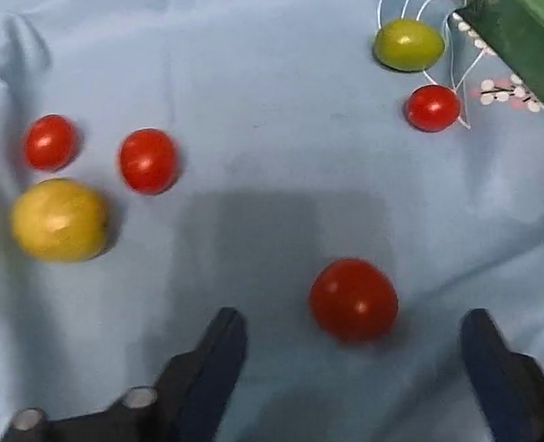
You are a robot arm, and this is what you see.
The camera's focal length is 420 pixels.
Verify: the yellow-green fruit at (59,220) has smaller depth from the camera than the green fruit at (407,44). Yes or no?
Yes

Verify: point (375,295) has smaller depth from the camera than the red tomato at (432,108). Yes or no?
Yes

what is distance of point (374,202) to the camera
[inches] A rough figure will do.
7

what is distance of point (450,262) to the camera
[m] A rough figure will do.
0.17

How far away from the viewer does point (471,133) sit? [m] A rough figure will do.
0.20

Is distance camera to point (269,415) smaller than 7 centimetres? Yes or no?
No

